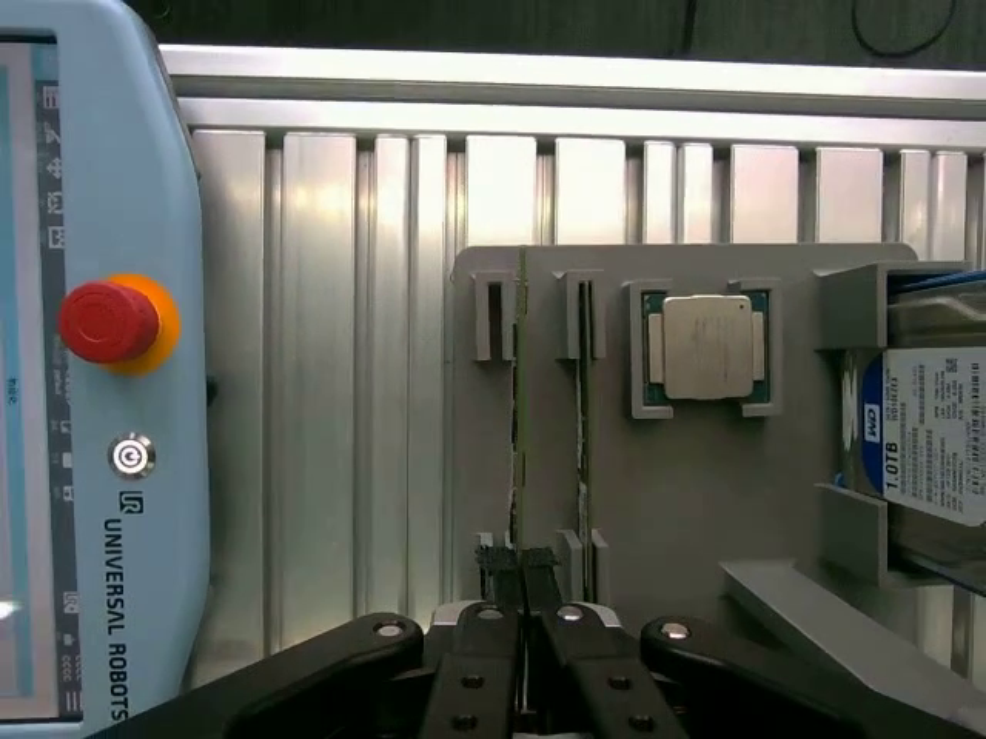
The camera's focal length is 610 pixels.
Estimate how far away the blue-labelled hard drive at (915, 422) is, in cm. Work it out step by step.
Real size ≈ 10.7 cm
Endpoints: (915, 277), (915, 565)
Apparent size = 565 - 277 = 288 px
Distance from the camera = focal length * real size / apparent size = 610 * 10.7 / 288 = 22.7 cm
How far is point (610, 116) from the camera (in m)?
0.270
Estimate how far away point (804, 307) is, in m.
0.268
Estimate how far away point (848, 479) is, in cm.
25.9
